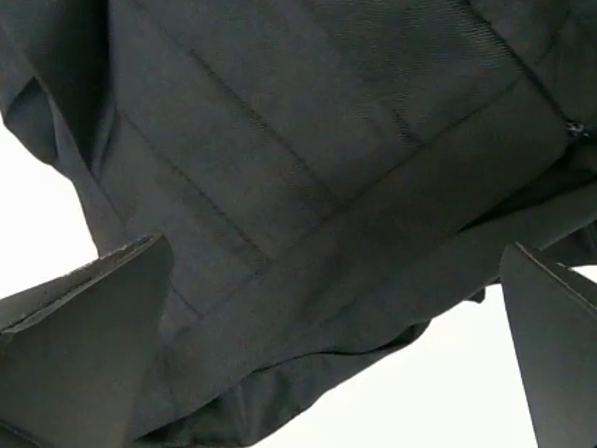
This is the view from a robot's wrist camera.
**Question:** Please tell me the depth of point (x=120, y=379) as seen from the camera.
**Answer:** 128 mm

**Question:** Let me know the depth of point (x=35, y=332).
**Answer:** 95 mm

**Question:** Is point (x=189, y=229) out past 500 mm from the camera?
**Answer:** nope

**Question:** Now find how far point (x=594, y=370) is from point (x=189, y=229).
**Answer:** 193 mm

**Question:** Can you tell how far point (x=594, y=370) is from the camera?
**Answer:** 90 mm

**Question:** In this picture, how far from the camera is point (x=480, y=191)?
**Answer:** 214 mm

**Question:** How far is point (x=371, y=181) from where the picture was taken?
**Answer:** 223 mm

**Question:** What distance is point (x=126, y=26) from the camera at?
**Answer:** 235 mm

